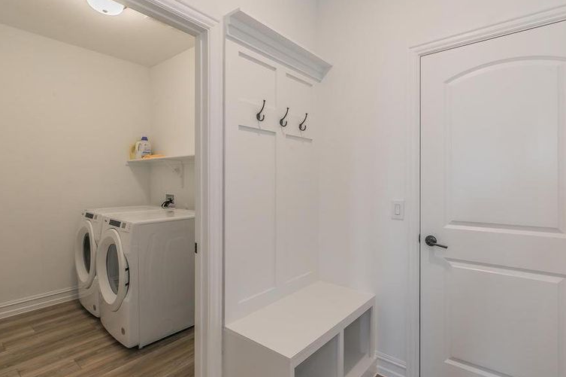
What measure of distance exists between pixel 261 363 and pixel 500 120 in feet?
5.58

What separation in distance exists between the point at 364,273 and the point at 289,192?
29.4 inches

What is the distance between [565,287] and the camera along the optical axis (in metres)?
1.31

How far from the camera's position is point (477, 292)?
60.6 inches

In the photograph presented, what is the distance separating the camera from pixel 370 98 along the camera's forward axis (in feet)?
6.19

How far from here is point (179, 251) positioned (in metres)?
2.49

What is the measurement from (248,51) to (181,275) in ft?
6.11

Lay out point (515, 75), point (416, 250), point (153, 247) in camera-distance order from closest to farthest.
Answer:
1. point (515, 75)
2. point (416, 250)
3. point (153, 247)

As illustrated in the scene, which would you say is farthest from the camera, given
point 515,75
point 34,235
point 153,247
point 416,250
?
point 34,235

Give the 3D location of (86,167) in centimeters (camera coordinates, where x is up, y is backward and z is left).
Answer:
(23, -330, 213)

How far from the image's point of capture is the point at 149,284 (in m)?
2.31

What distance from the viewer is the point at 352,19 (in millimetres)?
1971

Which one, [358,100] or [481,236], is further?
[358,100]

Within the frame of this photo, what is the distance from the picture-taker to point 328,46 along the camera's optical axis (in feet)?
6.92

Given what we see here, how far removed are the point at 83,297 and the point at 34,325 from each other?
379mm

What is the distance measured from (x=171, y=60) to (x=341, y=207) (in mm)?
2681

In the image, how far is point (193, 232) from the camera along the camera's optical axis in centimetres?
259

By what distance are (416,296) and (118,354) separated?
2143mm

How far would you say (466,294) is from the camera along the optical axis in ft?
5.17

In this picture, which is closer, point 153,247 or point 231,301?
point 231,301

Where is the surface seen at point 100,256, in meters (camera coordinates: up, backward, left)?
(-0.58, -2.60, 1.55)

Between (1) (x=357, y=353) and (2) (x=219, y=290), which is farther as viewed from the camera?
(1) (x=357, y=353)

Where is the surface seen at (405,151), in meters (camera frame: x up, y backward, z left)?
(0.23, -1.74, -0.76)
